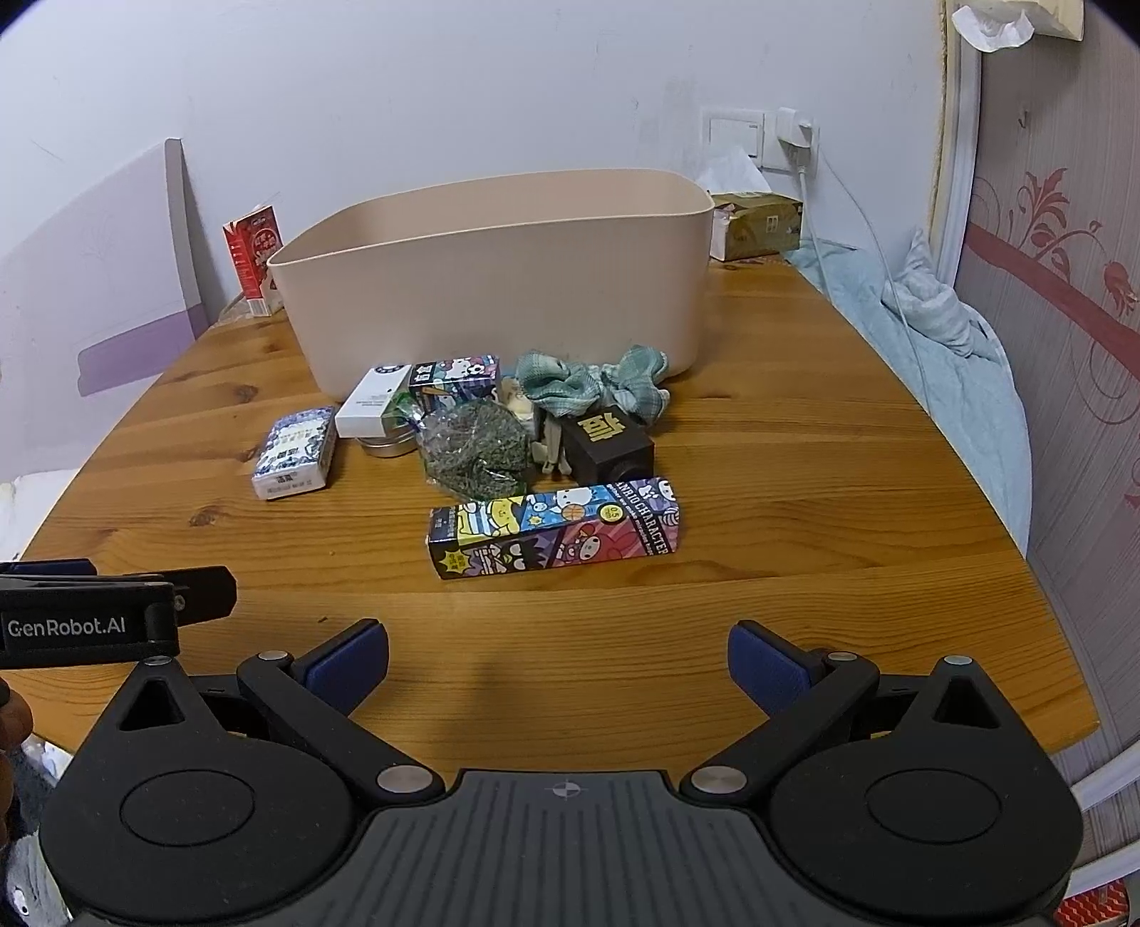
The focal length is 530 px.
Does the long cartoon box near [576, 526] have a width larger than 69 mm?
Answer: No.
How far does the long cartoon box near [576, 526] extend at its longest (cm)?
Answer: 11.1 cm.
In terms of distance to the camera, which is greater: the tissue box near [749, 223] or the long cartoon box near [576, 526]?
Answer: The tissue box.
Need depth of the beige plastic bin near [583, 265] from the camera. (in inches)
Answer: 10.8 in.
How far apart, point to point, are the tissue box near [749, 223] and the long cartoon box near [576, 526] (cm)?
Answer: 46.2 cm.
